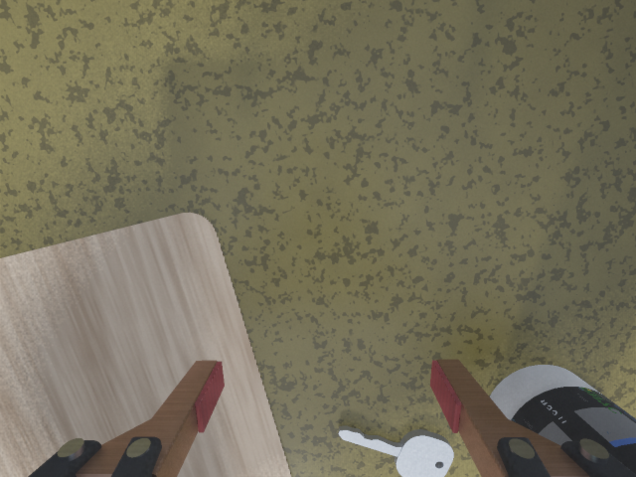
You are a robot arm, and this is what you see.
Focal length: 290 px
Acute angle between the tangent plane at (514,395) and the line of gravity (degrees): 0 deg
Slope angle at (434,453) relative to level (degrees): 0 deg
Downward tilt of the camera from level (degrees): 80 deg
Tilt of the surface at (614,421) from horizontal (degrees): 90 deg
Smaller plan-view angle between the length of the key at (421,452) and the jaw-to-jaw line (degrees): 21 deg
